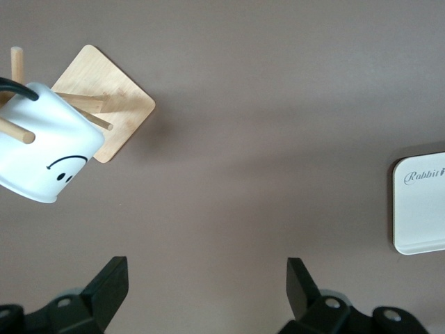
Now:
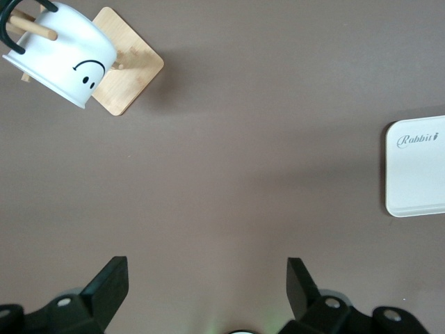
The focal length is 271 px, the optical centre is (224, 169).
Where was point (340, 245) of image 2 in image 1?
[348, 285]
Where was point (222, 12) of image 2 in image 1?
[218, 48]
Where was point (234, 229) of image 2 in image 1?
[237, 275]
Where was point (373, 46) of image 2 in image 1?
[378, 81]
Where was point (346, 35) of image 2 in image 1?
[351, 70]
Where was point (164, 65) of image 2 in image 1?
[156, 106]
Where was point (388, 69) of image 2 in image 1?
[394, 105]
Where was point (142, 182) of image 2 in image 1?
[135, 231]
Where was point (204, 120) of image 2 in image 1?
[201, 164]
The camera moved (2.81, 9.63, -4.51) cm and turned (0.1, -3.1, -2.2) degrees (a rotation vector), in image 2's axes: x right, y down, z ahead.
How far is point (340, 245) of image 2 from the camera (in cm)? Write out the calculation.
In image 1: (348, 285)
Lens distortion: small
With the camera's turn undone = (348, 285) rotated by (-0.1, 3.1, 2.2) degrees = (362, 294)
Shift in y = 294 - 245 = 49 px
Pixels from centre = 294 - 169 = 125 px
Depth = (focal length × move down - pixels from centre × move ahead) / shift = (271 × 9.63 - 125 × (-4.51)) / 49 = (2609.73 - (-563.75)) / 49 = 3173.48 / 49 = 64.8 cm
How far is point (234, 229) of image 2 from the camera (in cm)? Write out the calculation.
In image 1: (237, 275)
Lens distortion: small
With the camera's turn undone = (237, 275) rotated by (-0.1, 3.1, 2.2) degrees = (248, 277)
Shift in y = 277 - 229 = 48 px
Pixels from centre = 277 - 169 = 108 px
Depth = (focal length × move down - pixels from centre × move ahead) / shift = (271 × 9.63 - 108 × (-4.51)) / 48 = (2609.73 - (-487.08)) / 48 = 3096.81 / 48 = 64.5 cm
